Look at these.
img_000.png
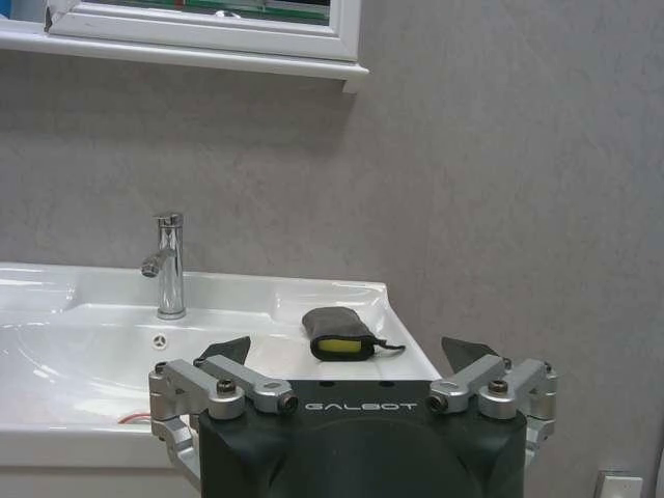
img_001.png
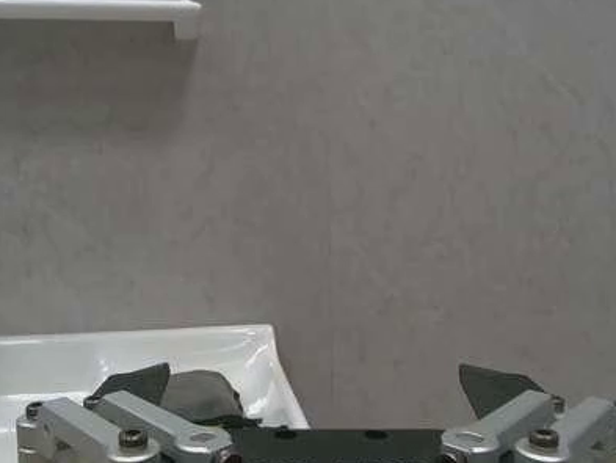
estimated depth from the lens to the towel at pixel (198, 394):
615 mm
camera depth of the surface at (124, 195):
764 mm
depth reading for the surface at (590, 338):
899 mm
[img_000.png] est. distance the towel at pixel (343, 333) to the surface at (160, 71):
580 mm
